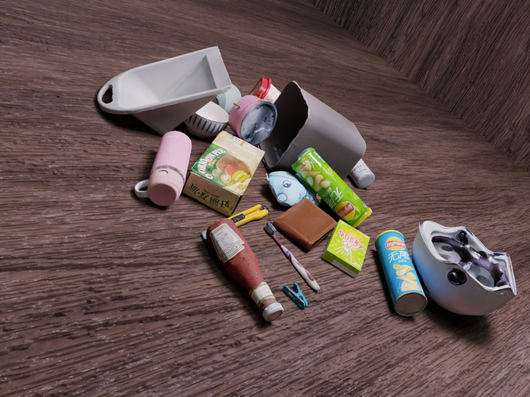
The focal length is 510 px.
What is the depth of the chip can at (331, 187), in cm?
121.7
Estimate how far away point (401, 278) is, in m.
1.087
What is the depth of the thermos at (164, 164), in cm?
99.7
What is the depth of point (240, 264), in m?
0.845
